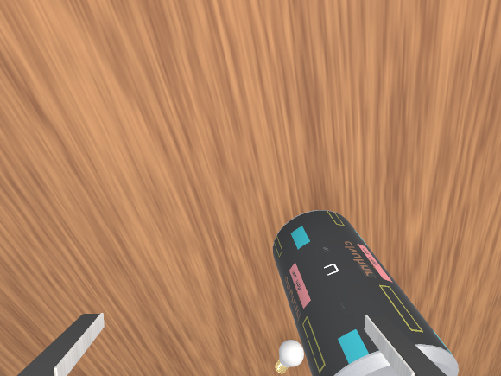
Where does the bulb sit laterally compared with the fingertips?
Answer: Right: 0.053m.
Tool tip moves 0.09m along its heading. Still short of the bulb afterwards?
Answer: Yes.
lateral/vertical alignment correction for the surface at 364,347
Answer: Right: 0.057m / down: 0.018m.
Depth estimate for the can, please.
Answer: 0.152m.
